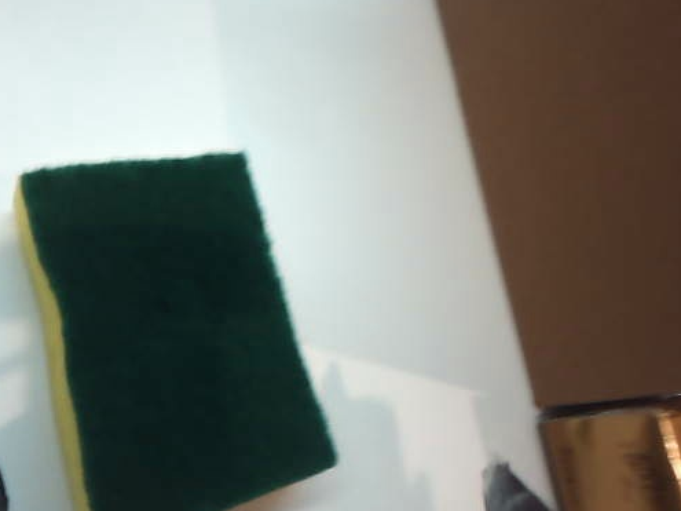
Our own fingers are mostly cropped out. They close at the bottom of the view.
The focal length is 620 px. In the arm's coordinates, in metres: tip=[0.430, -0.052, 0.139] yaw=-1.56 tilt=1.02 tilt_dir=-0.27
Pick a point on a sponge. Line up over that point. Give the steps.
Sponge: at (187, 411)
Where the gripper would land: (141, 506)
Gap right in the image ≈ 0.008 m
Gap up in the image ≈ 0.024 m
Image right, in the arm's axes = (cos(yaw), sin(yaw)) = (cos(-1.56), sin(-1.56)) = (0.011, -1.000)
Image up, in the arm's axes = (-sin(yaw), cos(yaw)) = (1.000, 0.011)
Move = gap right × image right + gap up × image up = 0.008 × (0.011, -1.000) + 0.024 × (1.000, 0.011) = (0.024, -0.008) m
New position = tip + move = (0.430, -0.052) + (0.024, -0.008) = (0.454, -0.060) m
Length of the move = √(0.024² + (-0.008)²) = 0.025 m
Lined up before the move (within 0.02 m)? 0.025 ≥ 0.02, so no
